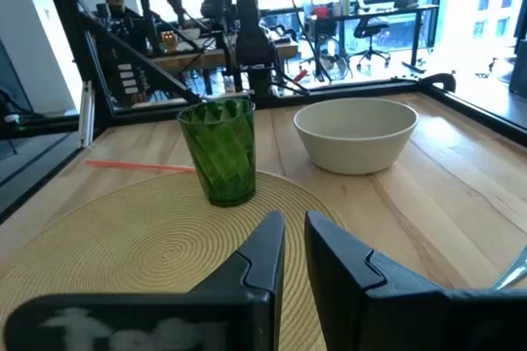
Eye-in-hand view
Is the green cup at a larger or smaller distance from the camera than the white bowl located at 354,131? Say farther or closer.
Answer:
closer
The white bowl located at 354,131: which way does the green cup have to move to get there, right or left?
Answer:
right
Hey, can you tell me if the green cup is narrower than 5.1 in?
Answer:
yes
